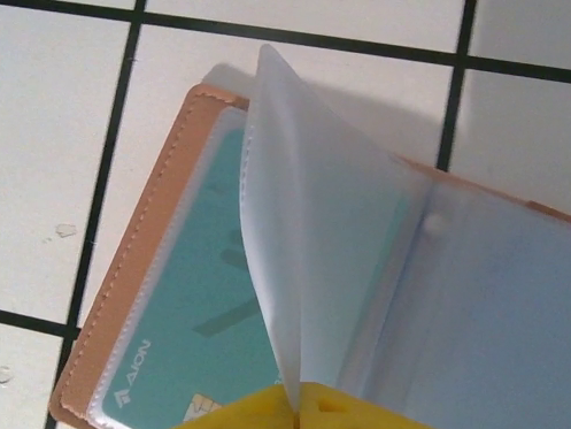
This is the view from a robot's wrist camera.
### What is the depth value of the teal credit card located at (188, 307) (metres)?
0.124 m

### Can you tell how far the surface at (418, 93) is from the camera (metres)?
0.133 m

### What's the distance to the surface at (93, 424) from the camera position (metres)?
0.127 m

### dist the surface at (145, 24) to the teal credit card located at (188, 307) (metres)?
0.089 m

